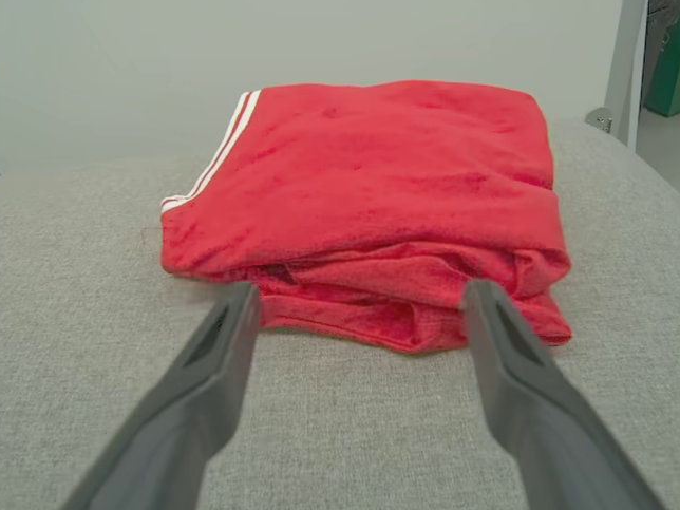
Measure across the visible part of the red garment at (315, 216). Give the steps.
Real size ~ 19.0 cm
Edge pixels: (162, 216), (559, 216)
Apparent size = 559 - 162 = 397 px
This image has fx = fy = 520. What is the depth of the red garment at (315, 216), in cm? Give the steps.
Depth = focal length * real size / apparent size = 520 * 19.0 / 397 = 24.9 cm
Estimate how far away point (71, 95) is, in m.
0.713
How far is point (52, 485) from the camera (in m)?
0.201
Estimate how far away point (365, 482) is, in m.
0.191
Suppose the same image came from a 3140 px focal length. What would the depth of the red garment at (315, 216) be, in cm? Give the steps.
Depth = focal length * real size / apparent size = 3140 * 19.0 / 397 = 150.3 cm
